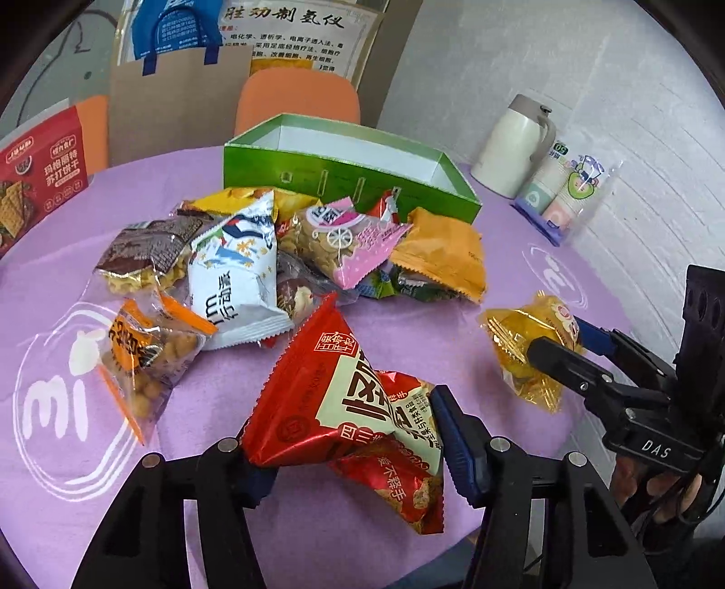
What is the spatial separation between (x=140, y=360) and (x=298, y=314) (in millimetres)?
98

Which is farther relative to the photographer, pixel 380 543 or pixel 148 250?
pixel 148 250

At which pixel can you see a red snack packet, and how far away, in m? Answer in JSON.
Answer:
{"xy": [335, 390], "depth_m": 0.089}

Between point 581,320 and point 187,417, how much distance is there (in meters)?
0.274

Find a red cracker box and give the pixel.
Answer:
[36,181]

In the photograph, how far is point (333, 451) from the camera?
7.8cm

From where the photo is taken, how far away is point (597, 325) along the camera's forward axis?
1.079 feet

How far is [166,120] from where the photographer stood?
1.522ft

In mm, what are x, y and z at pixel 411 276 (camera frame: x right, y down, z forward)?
(35, -31, 200)

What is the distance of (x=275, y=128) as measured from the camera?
34.5 centimetres

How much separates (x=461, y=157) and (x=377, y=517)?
89.0 cm

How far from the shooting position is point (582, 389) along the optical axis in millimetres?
104

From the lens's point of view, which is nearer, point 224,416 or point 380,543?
point 380,543

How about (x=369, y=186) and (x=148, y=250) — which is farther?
(x=369, y=186)

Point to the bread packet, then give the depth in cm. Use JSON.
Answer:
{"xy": [521, 349], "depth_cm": 13.9}

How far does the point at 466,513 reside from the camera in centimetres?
13.5

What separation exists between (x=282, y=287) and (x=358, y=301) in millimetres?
72

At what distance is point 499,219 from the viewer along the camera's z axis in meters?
0.443

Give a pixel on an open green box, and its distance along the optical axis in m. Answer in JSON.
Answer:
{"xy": [345, 172], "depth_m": 0.244}

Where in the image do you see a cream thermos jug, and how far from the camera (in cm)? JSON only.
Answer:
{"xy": [512, 145], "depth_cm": 46.3}

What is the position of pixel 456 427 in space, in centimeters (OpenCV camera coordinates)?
(3.1, 3.7, 8.6)

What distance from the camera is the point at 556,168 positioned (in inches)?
16.57
